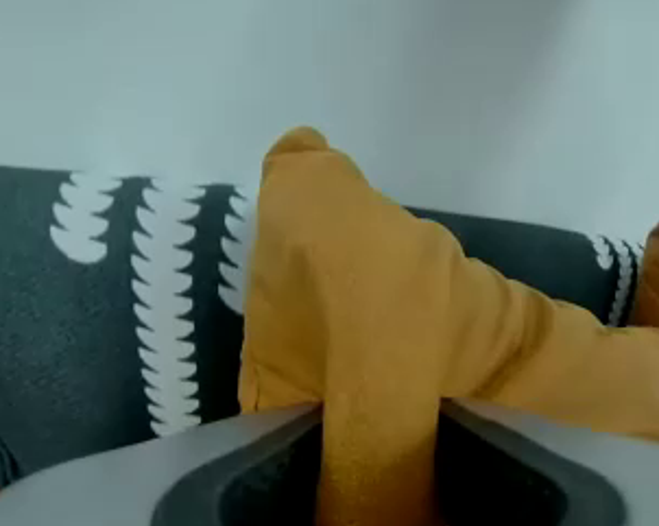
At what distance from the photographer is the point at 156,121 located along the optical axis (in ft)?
0.801

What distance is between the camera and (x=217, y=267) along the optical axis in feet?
0.824

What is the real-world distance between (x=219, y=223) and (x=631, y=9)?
541 millimetres

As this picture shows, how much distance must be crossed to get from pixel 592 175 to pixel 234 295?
0.474 meters

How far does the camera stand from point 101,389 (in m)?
0.243

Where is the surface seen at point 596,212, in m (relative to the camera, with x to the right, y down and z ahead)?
(0.405, -0.072, 0.400)

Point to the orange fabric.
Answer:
(382, 317)

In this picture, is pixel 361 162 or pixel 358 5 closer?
pixel 358 5

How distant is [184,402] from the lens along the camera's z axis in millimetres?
267

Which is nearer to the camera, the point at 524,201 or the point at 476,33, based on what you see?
the point at 476,33

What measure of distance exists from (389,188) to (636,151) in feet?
1.376

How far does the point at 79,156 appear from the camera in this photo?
0.243 meters

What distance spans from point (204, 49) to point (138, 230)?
0.146m

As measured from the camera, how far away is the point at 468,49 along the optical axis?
255mm

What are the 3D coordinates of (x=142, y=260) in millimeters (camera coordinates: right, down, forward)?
(-139, 0, 237)

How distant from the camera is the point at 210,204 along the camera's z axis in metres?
0.254

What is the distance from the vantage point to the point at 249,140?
268 mm
